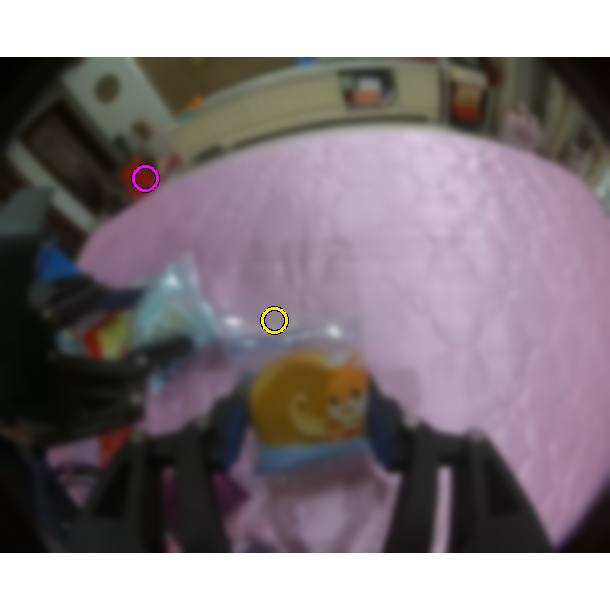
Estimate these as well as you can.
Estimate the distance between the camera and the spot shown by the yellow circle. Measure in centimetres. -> 14.7
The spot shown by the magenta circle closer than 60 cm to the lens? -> no
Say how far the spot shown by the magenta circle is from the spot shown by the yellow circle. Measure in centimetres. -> 181.9
